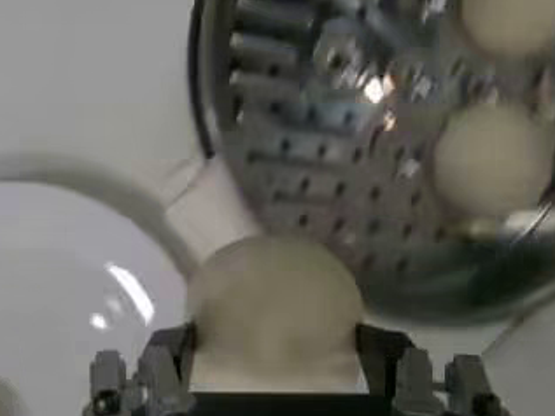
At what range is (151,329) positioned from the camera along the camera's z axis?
492mm

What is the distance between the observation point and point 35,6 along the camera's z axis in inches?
17.87

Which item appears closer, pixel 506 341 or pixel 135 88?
pixel 135 88

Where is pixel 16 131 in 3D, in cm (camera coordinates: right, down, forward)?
(-21.5, -6.3, 46.0)

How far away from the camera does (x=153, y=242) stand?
0.483 m

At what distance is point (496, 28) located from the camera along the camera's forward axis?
1.191 feet

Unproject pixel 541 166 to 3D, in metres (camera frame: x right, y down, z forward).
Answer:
(0.162, -0.025, 0.359)

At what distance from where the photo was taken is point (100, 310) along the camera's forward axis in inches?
19.08

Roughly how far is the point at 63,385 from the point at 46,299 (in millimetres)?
78

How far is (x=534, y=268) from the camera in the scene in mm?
345

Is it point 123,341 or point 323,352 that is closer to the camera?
point 323,352

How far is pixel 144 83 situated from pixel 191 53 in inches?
8.27

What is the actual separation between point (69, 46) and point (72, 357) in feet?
0.864

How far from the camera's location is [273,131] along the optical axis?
0.360m

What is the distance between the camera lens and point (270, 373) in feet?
0.733

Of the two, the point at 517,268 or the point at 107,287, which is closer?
the point at 517,268

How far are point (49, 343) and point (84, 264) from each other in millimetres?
75

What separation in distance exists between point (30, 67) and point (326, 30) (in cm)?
25.2

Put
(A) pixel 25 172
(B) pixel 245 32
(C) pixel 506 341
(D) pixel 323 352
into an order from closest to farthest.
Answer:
(D) pixel 323 352
(B) pixel 245 32
(A) pixel 25 172
(C) pixel 506 341

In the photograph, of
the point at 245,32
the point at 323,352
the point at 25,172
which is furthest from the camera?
the point at 25,172

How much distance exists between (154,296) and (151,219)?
0.066 meters

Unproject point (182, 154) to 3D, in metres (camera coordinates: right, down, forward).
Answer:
(-0.083, -0.046, 0.494)

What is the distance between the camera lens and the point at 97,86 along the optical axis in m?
0.472
